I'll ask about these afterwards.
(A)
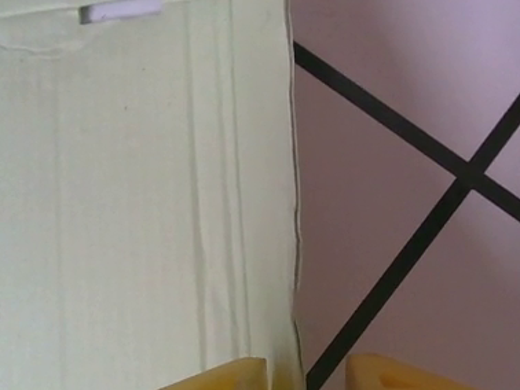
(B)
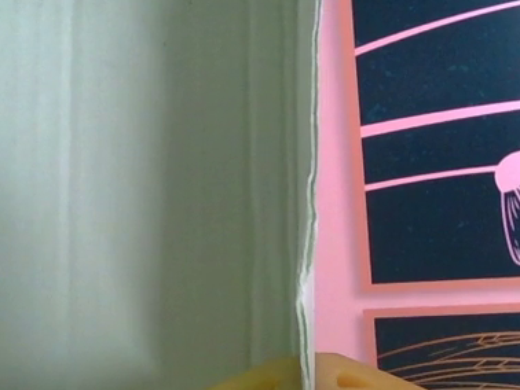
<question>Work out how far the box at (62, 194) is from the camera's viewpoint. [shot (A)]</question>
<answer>130 millimeters</answer>
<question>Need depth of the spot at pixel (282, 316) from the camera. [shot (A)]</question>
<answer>115 millimeters</answer>
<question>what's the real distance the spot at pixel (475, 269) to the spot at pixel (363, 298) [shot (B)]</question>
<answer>115 millimeters</answer>
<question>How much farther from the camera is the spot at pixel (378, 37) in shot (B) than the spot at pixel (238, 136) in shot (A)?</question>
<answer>323 millimeters</answer>
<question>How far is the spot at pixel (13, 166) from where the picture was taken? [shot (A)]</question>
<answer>133 millimeters</answer>
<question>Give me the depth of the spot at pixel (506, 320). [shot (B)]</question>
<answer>545 millimeters</answer>
